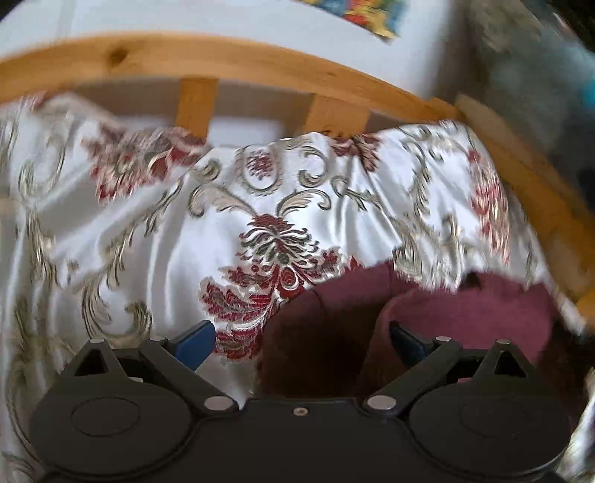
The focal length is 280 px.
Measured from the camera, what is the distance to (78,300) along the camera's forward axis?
6.32 inches

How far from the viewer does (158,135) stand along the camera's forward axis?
26.0cm

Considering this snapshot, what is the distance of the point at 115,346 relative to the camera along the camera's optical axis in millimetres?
161

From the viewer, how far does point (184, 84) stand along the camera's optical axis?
0.264 metres

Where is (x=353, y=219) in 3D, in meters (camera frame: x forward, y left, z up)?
(0.301, -0.057, 0.042)

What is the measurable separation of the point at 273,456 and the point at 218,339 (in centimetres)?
15.7

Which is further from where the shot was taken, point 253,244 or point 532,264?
point 532,264

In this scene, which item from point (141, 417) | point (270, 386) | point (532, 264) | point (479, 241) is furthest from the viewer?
point (532, 264)

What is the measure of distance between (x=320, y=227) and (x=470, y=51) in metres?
0.667

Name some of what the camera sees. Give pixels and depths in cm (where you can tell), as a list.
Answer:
- garment (465, 316)
- slatted headboard rail (223, 63): 26.6 cm

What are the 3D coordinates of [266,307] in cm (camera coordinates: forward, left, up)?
(21.9, 2.8, -4.0)

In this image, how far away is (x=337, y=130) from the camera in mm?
421

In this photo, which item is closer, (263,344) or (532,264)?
(263,344)

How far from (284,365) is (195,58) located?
33.1 cm

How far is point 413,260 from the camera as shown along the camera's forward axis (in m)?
0.302

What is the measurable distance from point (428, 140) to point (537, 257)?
11.89 inches

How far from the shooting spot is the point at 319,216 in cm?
30.0

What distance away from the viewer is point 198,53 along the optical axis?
242 mm
